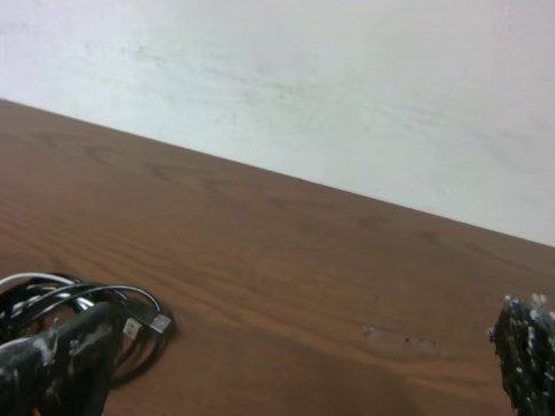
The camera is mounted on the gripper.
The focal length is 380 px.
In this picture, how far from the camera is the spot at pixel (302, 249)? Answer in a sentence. The distance from the camera to the spot at pixel (302, 249) is 45.7 cm.
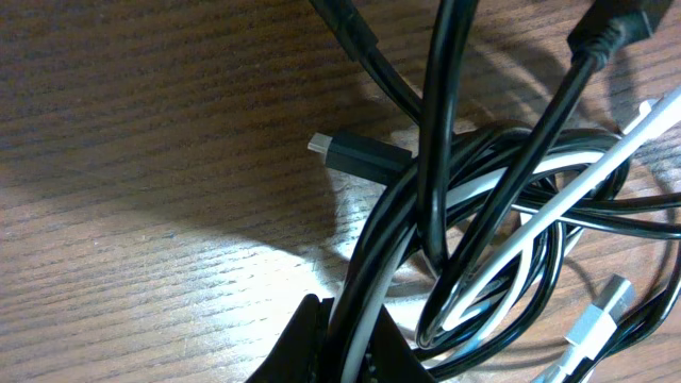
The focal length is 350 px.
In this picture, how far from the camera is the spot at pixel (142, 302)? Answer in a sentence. The distance from the camera to the spot at pixel (142, 302) is 10.5 cm.
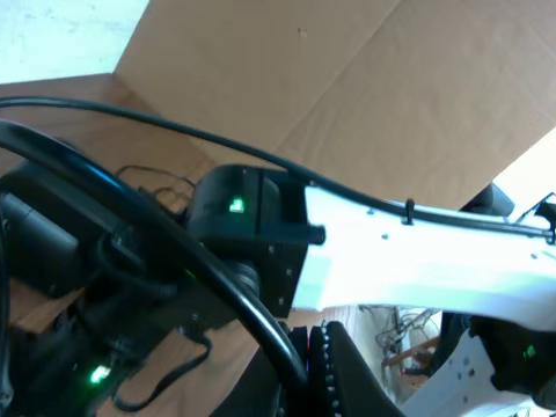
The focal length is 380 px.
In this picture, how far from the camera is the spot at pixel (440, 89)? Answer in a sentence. The distance from the camera to the spot at pixel (440, 89) is 74.3 cm.
